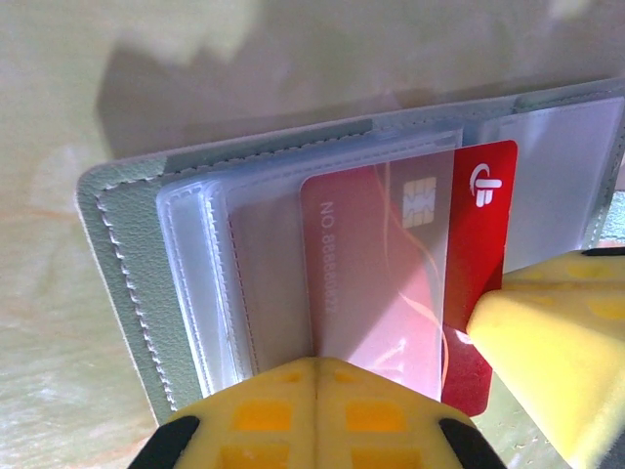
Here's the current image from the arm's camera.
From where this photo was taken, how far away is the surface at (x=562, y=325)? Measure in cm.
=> 8.2 centimeters
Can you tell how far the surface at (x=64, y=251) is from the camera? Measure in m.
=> 0.067 meters
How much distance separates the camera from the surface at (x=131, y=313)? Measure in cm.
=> 7.4 centimeters
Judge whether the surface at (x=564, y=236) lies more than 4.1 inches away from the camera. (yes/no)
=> Yes
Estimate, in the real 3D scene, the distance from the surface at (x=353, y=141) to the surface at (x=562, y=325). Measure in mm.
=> 60 millimeters
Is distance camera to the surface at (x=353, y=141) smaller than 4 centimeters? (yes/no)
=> No
